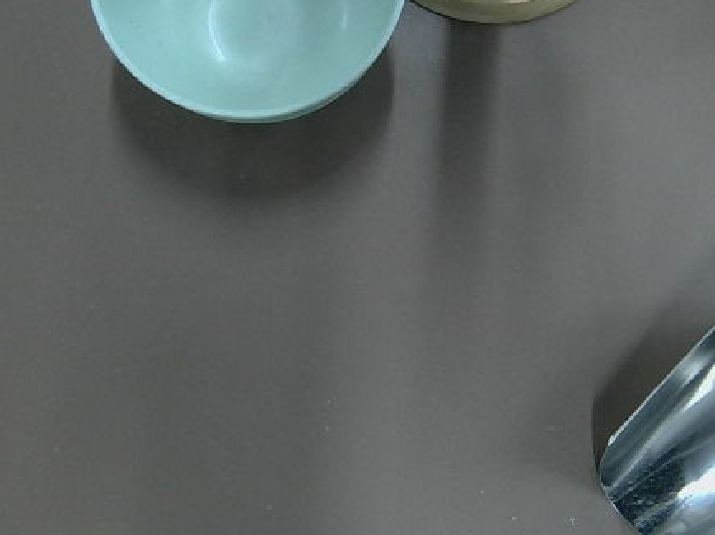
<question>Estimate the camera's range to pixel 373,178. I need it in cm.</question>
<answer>36.7 cm</answer>
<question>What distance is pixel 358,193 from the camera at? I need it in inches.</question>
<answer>14.4 in</answer>
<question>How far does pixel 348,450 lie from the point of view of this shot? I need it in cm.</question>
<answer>35.4 cm</answer>
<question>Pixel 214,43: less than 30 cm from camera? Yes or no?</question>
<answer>no</answer>
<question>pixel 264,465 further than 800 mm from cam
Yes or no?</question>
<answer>no</answer>
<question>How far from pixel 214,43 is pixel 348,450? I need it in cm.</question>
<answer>20.2 cm</answer>
